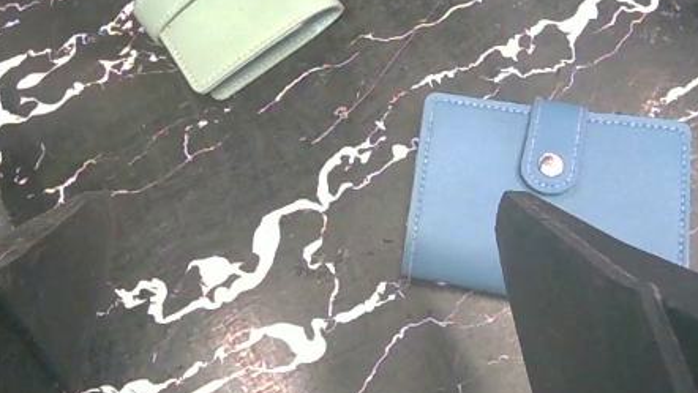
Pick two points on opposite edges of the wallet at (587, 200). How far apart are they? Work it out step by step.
Physical size ≈ 10.3 cm
Edge pixels: (412, 190), (689, 207)
Size in the image = √((689 - 412)² + (207 - 190)²) = 278 px
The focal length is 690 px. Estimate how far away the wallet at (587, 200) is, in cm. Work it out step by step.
Distance from the camera = focal length · physical size / size in the image = 690 · 10.3 / 278 = 25.6 cm
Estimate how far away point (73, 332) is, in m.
0.125
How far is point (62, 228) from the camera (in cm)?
12.1
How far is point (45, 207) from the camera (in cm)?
32.4
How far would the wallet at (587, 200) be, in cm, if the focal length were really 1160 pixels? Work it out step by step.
Distance from the camera = focal length · physical size / size in the image = 1160 · 10.3 / 278 = 43.0 cm
